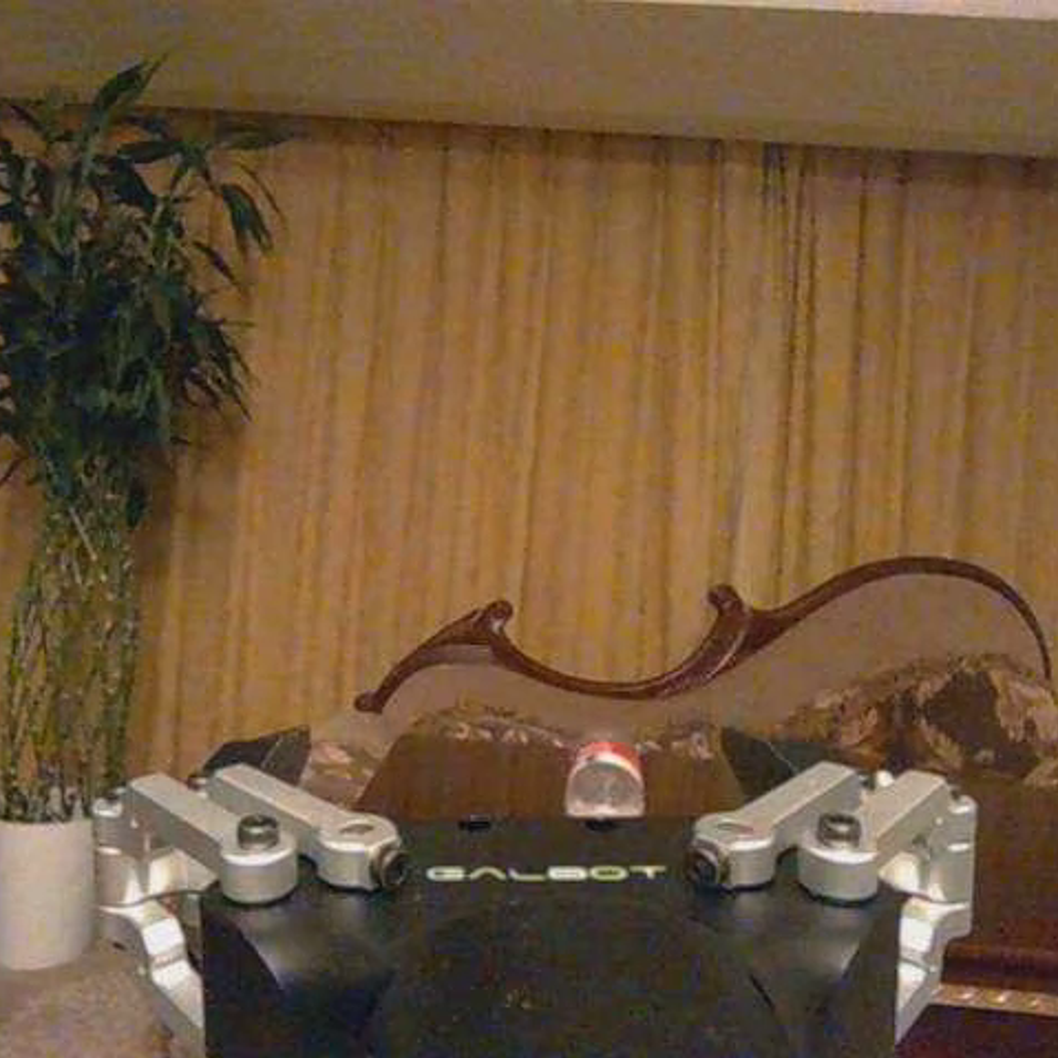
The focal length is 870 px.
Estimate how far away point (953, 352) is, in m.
2.64
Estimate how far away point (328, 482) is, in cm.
268.8
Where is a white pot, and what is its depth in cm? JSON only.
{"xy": [36, 866], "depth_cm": 193.0}
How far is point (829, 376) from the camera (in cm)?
264.4
